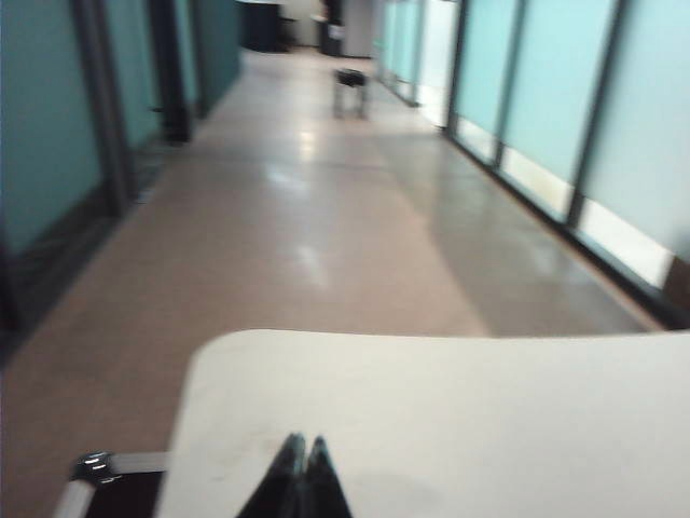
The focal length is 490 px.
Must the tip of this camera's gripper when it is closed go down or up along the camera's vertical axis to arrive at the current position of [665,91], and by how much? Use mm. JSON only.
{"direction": "up", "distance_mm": 694}

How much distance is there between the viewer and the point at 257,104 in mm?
5370

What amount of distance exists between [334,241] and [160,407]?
125.6cm

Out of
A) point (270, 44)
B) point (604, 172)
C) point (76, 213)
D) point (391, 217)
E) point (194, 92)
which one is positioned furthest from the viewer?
point (270, 44)

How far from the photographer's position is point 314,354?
39.5cm

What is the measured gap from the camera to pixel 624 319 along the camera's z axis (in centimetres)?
191.0

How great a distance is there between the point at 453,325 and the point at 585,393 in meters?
1.469

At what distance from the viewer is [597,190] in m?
2.351

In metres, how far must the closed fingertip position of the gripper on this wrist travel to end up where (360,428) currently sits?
0.243

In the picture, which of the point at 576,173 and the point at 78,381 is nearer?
the point at 78,381

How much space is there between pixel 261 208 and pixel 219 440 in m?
2.534

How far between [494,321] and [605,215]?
953 mm

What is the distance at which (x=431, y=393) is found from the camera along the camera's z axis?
361 mm

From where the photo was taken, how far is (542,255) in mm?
2422

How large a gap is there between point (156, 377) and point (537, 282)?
1576 millimetres

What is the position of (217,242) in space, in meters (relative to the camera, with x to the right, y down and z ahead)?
(-0.657, -0.087, 2.349)

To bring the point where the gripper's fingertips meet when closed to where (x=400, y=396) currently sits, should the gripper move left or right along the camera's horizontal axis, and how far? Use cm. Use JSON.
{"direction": "right", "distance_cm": 4.3}

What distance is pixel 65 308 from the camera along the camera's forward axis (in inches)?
70.50

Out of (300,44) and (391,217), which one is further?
(300,44)

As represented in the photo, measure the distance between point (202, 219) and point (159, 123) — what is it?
108.7cm

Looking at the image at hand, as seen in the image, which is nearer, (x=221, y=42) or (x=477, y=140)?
(x=477, y=140)

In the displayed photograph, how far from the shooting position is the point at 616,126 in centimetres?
220.7

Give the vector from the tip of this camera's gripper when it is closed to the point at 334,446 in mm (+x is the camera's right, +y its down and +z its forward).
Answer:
(-3, 80, 216)

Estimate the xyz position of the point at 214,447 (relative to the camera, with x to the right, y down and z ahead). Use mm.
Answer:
(-87, 116, 305)

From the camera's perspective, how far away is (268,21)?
7.764 metres

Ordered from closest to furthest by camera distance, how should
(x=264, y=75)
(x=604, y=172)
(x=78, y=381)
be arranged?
(x=78, y=381) < (x=604, y=172) < (x=264, y=75)

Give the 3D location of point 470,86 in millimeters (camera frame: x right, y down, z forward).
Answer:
(951, -1417, 4012)
